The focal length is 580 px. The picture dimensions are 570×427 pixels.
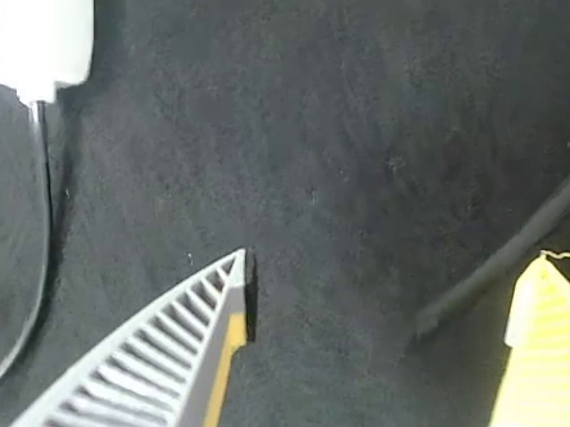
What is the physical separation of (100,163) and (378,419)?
5.93 inches

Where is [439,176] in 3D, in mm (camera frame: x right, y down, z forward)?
(46, -11, 173)

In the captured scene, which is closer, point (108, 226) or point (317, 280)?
point (317, 280)

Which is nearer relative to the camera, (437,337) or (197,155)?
(437,337)

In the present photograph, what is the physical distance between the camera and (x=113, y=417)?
8.7cm

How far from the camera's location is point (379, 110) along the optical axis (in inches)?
7.32

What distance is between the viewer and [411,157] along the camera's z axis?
17.8 centimetres

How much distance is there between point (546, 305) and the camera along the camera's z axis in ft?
0.372

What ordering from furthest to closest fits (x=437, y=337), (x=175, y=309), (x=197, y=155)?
(x=197, y=155), (x=437, y=337), (x=175, y=309)

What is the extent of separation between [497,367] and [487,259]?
0.094ft

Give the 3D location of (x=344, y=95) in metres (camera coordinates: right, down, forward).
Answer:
(0.020, -0.040, 0.193)

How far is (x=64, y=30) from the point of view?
0.248 m

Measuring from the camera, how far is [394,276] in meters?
0.175

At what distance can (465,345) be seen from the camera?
0.162 meters

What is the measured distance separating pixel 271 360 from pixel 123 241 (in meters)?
0.081

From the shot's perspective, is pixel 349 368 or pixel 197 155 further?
pixel 197 155

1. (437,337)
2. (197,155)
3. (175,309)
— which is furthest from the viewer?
(197,155)

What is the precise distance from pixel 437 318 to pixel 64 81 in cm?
18.4

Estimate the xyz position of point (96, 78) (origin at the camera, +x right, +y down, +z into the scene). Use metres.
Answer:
(-0.083, -0.059, 0.254)

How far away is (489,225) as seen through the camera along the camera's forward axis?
16.4 cm

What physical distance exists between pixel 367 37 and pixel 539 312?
0.375 ft

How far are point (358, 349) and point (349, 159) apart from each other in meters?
0.060

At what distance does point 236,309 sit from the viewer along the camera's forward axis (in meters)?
0.118
